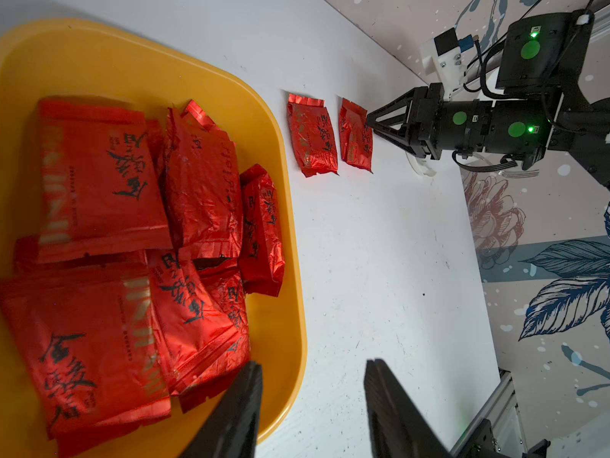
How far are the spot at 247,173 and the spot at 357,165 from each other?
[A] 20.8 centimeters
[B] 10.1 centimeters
A
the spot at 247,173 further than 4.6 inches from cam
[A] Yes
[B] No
A
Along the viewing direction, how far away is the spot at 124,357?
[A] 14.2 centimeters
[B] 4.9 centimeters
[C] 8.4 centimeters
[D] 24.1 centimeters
A
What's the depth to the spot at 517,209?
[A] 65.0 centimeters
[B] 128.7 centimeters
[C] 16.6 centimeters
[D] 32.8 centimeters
A
